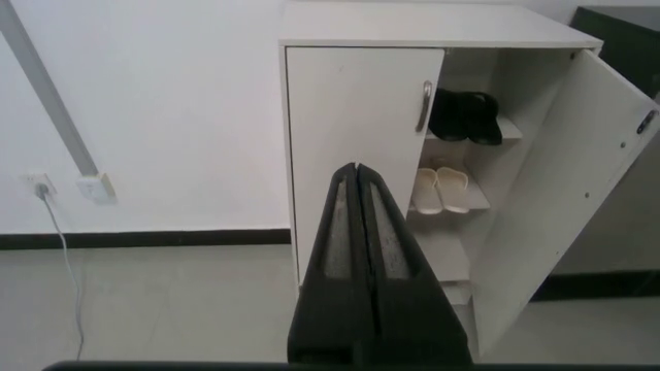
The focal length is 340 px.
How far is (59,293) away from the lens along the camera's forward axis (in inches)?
39.80

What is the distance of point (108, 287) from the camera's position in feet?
3.37

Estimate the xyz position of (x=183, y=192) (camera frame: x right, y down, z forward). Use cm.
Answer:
(-43.3, 0.2, 100.0)

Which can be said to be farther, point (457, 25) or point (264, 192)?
point (264, 192)

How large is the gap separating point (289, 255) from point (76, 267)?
0.67 m

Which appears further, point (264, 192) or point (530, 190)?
point (264, 192)

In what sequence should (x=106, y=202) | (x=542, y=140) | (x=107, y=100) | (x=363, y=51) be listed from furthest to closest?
1. (x=106, y=202)
2. (x=107, y=100)
3. (x=542, y=140)
4. (x=363, y=51)

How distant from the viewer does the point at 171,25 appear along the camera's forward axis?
71.3cm

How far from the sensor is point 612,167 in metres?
0.49

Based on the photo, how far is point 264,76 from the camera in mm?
790

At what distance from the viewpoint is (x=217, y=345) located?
912 mm

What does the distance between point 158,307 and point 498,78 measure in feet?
3.62

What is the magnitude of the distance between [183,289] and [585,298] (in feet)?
4.12

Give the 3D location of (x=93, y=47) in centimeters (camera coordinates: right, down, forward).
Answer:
(-51.4, -31.3, 73.2)

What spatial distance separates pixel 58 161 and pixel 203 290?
0.53 meters

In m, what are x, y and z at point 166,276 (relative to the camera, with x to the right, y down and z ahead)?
(-0.508, 0.267, 1.055)

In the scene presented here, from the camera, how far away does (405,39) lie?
1.609 feet

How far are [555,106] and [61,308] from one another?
52.64 inches

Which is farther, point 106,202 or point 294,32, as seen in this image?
point 106,202

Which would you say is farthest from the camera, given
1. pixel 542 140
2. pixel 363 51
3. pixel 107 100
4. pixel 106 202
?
pixel 106 202

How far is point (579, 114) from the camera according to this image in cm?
54.9

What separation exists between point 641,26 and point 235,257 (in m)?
1.12

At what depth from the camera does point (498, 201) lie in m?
0.80
